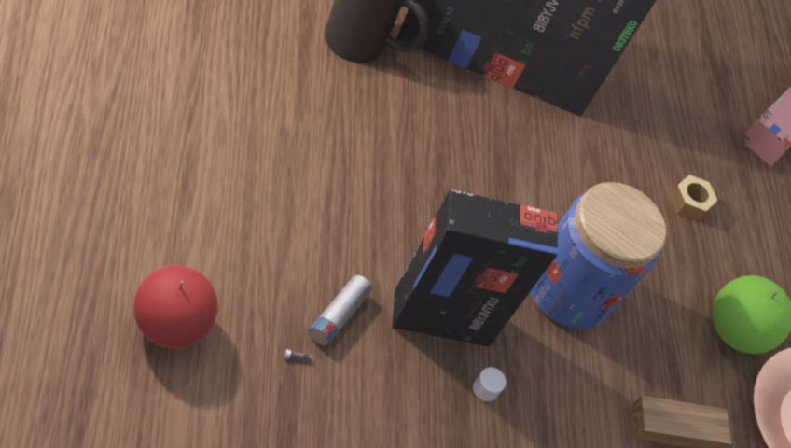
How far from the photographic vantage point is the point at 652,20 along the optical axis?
1.368 metres

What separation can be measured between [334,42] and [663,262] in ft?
1.302

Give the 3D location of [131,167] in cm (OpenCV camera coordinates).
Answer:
(-23.8, -5.1, 106.9)

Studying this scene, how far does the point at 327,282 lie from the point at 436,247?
15.0cm

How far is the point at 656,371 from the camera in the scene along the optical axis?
1105 mm

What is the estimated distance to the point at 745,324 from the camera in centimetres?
109.5

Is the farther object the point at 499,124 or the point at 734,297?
the point at 499,124

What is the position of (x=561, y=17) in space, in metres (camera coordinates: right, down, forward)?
(0.162, -0.202, 1.156)

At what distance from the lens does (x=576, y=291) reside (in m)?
1.053

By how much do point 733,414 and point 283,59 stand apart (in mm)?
553

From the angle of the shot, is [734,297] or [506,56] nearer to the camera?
[734,297]

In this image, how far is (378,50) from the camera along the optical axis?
1206 mm

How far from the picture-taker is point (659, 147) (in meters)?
1.261

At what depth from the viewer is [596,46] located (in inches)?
46.14

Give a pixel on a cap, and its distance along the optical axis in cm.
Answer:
[489, 384], 102.5 cm

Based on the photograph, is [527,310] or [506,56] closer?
[527,310]

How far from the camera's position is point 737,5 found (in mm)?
1425

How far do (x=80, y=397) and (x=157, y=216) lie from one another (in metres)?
0.185

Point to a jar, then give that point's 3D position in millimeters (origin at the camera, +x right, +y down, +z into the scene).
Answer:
(600,255), at (175, 27, 1011)
